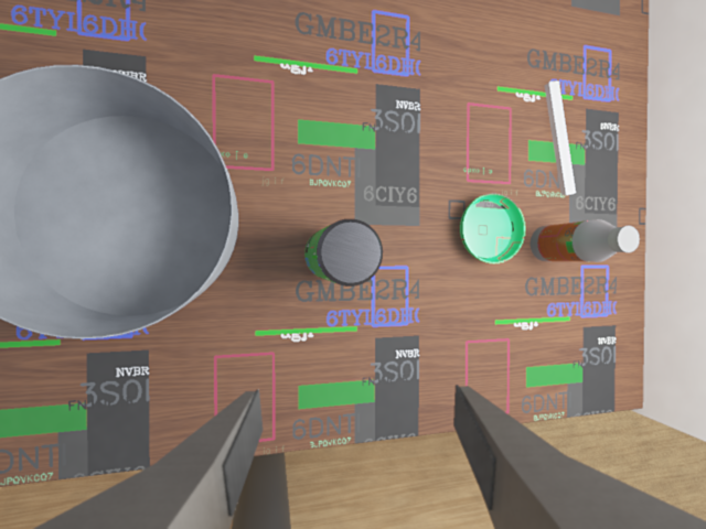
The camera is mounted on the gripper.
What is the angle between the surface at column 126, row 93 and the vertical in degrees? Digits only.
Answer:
1
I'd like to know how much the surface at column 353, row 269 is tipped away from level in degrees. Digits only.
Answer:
0
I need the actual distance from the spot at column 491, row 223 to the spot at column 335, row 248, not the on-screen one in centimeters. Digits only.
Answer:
27.5
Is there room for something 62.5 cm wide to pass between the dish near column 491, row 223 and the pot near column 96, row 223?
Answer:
no
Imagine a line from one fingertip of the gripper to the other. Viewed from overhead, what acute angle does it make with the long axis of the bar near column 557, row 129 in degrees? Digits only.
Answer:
80
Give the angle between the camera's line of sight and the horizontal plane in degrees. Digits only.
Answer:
77
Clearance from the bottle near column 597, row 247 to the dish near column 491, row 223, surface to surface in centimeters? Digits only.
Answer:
3.1
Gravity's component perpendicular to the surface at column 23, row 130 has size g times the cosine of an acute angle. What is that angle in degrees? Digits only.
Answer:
88
